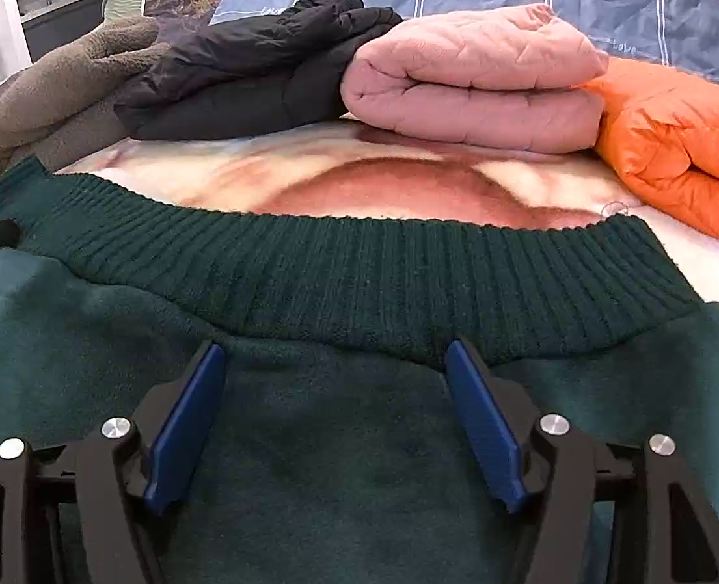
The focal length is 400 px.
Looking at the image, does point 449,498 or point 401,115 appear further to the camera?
point 401,115

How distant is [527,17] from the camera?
0.258m

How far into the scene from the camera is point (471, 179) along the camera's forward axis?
0.255 meters

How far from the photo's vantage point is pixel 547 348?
0.388 ft

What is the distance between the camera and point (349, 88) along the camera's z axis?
0.268 m

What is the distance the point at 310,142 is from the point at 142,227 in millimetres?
174

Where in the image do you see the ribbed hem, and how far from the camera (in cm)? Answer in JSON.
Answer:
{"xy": [376, 271], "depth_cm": 14.2}

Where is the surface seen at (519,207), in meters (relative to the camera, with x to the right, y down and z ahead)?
(0.101, -0.051, 0.234)

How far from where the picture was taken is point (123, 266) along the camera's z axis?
13.8cm

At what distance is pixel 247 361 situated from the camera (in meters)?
0.119

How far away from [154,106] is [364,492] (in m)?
0.337

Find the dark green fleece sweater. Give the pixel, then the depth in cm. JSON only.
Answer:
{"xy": [343, 473], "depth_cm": 9.4}

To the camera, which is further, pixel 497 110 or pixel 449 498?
pixel 497 110

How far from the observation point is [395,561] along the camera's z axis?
0.248 feet

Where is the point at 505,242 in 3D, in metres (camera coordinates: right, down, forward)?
(0.058, -0.019, 0.150)

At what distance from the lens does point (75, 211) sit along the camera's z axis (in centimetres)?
16.7

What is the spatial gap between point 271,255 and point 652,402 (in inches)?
5.66

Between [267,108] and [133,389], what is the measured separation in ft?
0.849

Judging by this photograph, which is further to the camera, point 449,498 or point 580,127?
point 580,127
